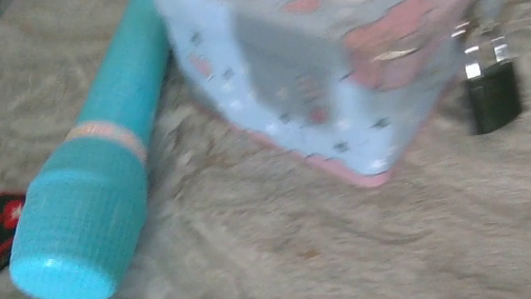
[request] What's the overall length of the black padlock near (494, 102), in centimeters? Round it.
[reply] 5
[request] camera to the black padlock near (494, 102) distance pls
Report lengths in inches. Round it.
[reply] 8
